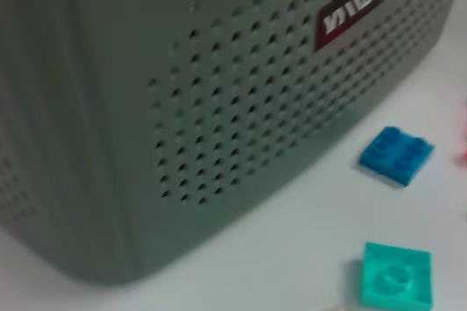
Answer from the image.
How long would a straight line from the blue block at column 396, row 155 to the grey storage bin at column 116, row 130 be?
Approx. 19.7 centimeters
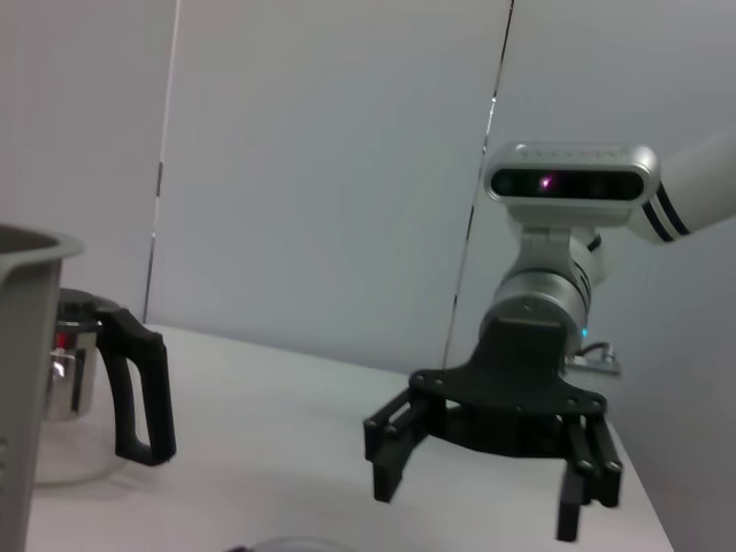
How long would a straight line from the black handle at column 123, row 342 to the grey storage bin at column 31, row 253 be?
Approx. 22.3 centimeters
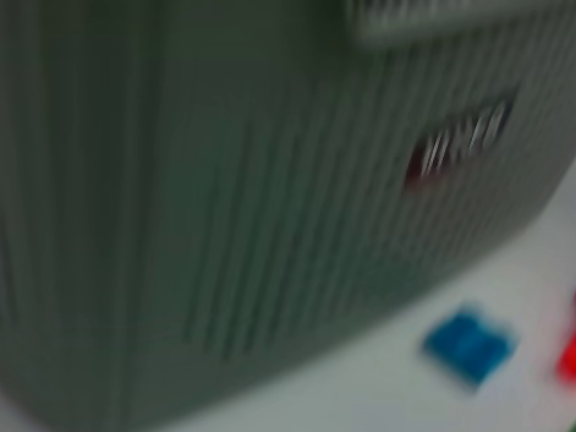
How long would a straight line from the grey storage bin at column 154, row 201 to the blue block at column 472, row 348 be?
Approx. 21.6 centimeters
